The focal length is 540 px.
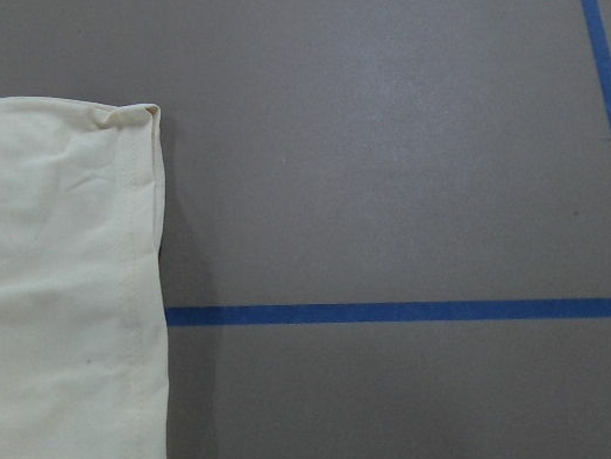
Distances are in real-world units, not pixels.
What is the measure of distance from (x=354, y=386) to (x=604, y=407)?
120 mm

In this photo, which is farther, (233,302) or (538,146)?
(538,146)

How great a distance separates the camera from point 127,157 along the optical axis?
1.028 ft

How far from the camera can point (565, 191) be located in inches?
11.90

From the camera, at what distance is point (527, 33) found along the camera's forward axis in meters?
0.338

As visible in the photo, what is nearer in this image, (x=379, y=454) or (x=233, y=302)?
(x=379, y=454)

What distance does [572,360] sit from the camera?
27.2cm

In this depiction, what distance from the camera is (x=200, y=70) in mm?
332

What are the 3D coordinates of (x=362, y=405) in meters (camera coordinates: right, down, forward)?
(0.028, 0.087, 0.266)

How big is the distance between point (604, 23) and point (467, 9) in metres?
0.083

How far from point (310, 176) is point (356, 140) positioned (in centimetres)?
3.5

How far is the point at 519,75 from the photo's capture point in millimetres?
328

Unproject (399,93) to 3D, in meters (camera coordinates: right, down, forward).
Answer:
(0.056, -0.081, 0.324)

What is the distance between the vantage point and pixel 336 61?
13.09 inches

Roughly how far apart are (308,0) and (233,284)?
0.630 ft

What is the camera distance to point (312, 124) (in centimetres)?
31.8

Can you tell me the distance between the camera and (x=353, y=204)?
301 mm

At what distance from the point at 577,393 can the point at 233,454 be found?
0.558 ft

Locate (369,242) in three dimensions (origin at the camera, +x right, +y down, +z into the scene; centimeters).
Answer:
(3.5, 0.7, 29.4)

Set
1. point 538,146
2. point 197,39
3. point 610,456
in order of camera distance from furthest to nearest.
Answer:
point 197,39, point 538,146, point 610,456

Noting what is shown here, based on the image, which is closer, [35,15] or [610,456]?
[610,456]

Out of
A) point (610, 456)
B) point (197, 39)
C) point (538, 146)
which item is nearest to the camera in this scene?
point (610, 456)

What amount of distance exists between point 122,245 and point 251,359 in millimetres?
93
